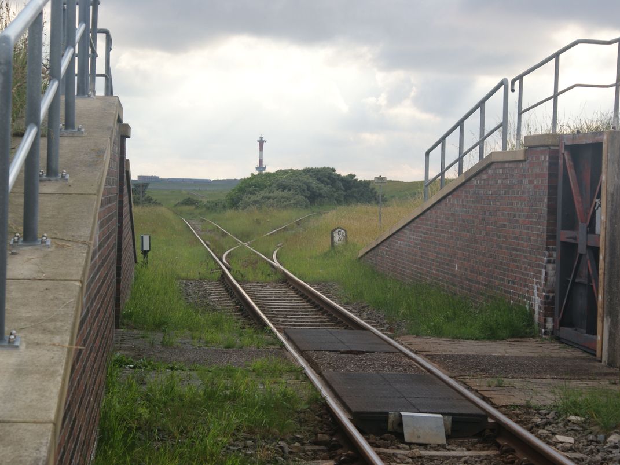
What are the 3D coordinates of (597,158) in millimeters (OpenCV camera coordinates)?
(3619, -934, 9032)

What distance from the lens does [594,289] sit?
28.5 ft

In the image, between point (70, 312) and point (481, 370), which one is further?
point (481, 370)

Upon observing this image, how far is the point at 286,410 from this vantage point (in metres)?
5.95

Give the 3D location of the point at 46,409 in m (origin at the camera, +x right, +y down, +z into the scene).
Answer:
(-0.97, 0.65, 2.59)

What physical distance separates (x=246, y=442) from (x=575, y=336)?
17.4ft

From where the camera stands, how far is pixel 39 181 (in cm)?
433

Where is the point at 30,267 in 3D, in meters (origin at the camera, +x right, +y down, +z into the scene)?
(-1.39, 0.18, 3.51)

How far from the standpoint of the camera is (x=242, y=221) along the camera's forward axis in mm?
36129

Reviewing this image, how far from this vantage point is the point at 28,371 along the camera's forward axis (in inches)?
110

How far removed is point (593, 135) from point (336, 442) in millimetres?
5493

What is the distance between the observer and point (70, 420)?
3255mm

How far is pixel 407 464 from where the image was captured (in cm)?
504

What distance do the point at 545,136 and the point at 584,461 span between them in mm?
5462

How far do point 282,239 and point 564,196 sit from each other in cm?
1680

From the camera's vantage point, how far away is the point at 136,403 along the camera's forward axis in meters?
5.56

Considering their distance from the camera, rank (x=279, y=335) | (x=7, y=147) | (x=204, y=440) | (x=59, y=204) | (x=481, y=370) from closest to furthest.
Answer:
(x=7, y=147)
(x=59, y=204)
(x=204, y=440)
(x=481, y=370)
(x=279, y=335)

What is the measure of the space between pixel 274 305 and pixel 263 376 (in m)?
5.17

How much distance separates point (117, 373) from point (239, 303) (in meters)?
6.06

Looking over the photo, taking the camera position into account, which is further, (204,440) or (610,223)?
(610,223)

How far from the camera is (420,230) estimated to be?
13841 mm

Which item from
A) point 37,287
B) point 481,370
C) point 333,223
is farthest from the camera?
point 333,223

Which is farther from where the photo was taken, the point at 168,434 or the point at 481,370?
the point at 481,370
